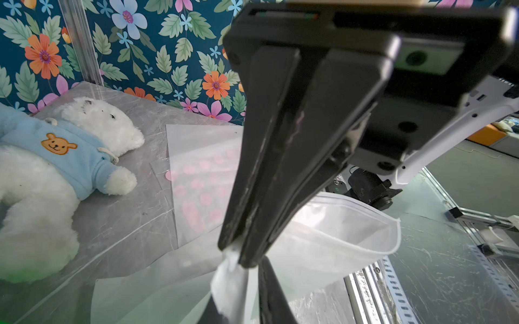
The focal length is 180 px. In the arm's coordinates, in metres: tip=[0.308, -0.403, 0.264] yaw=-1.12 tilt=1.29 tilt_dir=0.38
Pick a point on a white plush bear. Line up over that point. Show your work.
White plush bear: at (55, 168)
Where the gripper would land: below the picture
Error right in the picture ≈ -0.253 m
Error up in the picture ≈ 0.151 m
Picture right, in the arm's axes = (cos(yaw), sin(yaw)) = (cos(-1.12), sin(-1.12)) = (0.436, -0.900)
Picture up, in the arm's axes = (-sin(yaw), cos(yaw)) = (0.900, 0.436)
Move = error right × picture right + error up × picture up = -0.253 × (0.436, -0.900) + 0.151 × (0.900, 0.436) = (0.026, 0.294) m
New position = tip + move = (0.308, -0.403) + (0.026, 0.294) = (0.334, -0.109) m
Distance to move = √(0.026² + 0.294²) = 0.295 m
Already lined up (within 0.02 m)? 0.295 ≥ 0.02, so no
